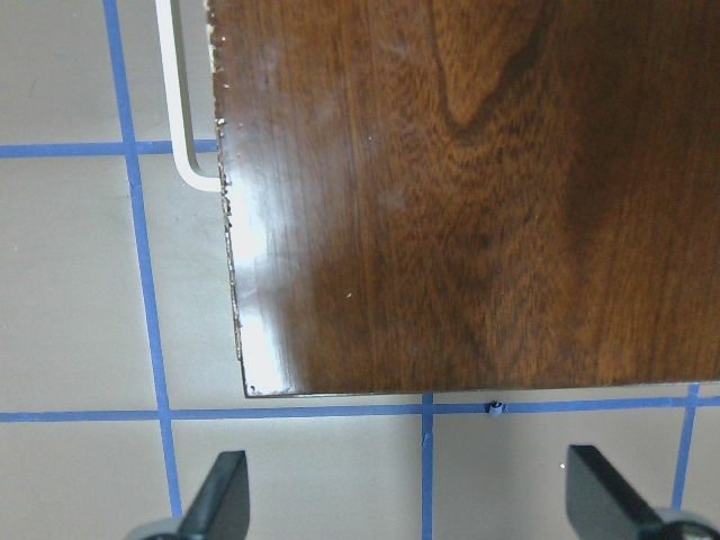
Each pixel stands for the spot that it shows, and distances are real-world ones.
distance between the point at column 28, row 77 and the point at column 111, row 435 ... 317 mm
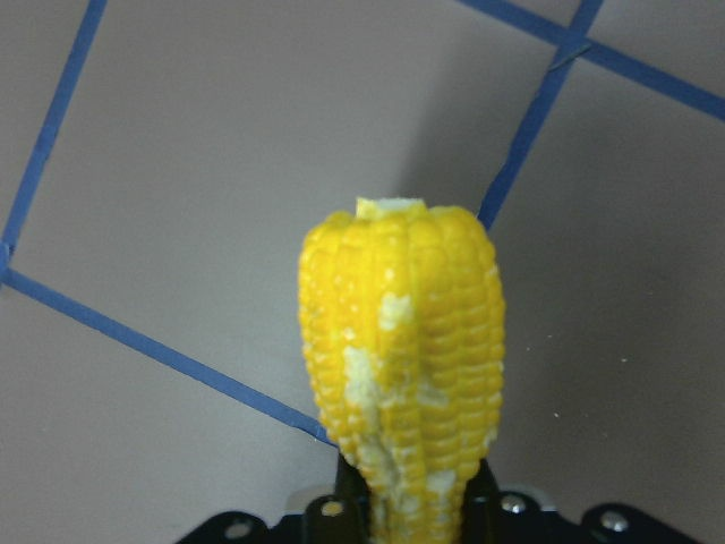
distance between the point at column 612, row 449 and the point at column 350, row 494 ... 213 mm
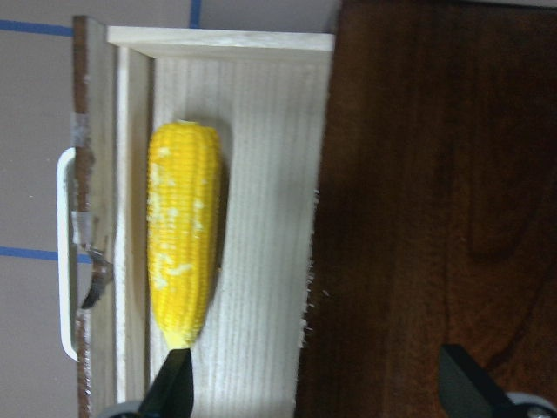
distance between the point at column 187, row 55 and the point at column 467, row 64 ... 185 mm
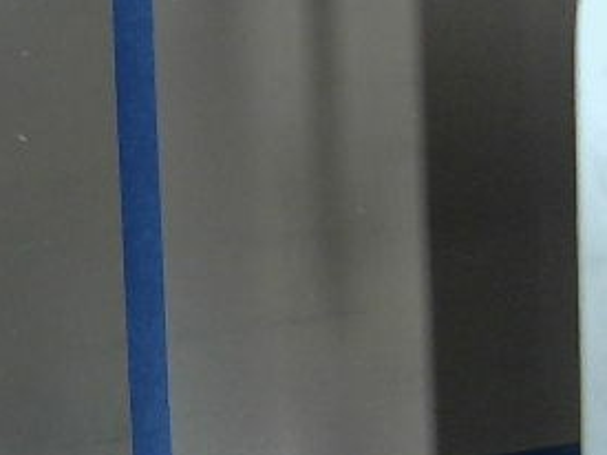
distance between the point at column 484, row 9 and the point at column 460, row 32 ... 10 mm
